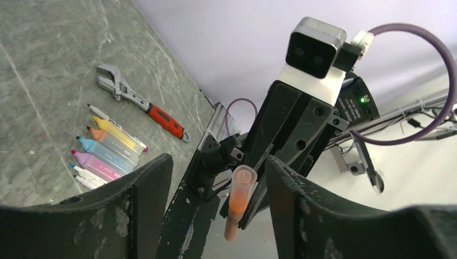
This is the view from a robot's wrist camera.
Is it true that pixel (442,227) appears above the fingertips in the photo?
no
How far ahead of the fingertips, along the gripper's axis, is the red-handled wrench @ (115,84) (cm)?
26.7
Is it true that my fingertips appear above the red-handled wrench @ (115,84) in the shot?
no
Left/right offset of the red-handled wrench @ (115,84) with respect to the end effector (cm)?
left 21.4
